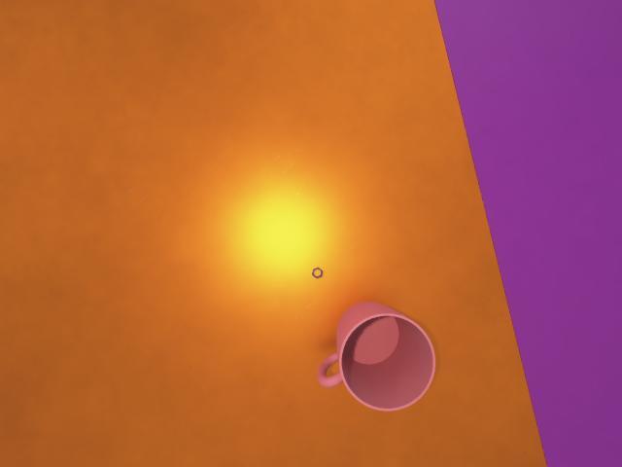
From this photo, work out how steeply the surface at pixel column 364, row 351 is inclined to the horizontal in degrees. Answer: 0
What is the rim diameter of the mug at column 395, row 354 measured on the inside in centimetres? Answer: 8.7
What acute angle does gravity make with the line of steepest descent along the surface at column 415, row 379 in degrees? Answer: 2
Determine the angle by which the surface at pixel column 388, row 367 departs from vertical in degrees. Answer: 5
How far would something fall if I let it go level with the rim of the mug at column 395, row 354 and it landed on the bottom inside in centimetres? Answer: 10.3
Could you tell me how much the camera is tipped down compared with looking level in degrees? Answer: 88
